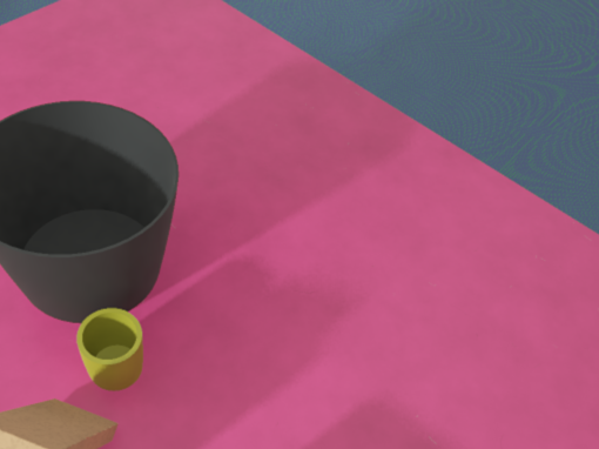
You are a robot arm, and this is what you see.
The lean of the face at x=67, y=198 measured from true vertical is 10°.
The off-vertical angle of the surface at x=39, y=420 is 31°.
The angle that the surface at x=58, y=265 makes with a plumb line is 6°.
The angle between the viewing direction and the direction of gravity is 41°.
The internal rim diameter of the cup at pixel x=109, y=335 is 4.5 centimetres.
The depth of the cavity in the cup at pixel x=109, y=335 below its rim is 5.5 centimetres.
